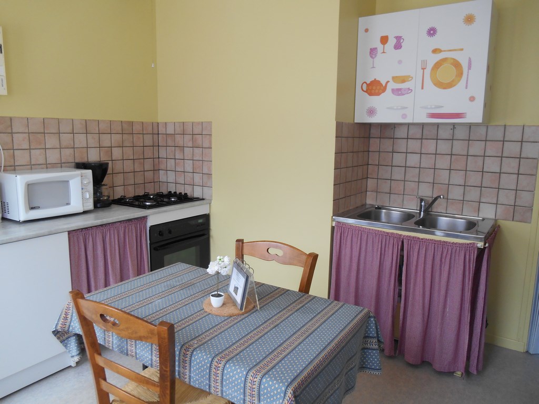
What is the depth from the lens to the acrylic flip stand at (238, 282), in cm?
153.2
